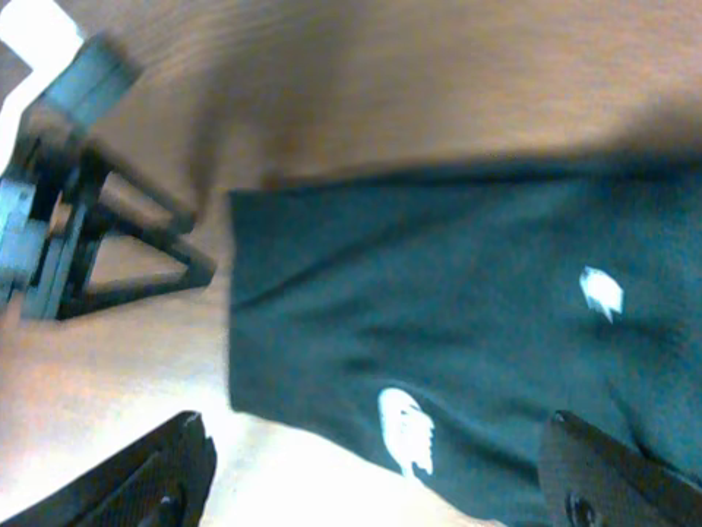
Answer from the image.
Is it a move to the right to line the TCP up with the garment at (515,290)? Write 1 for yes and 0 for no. 1
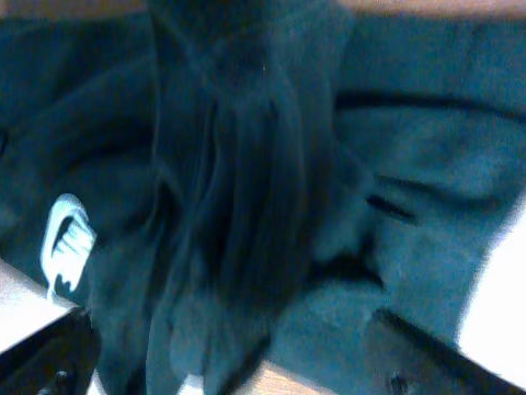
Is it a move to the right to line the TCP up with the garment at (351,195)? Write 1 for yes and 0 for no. 1
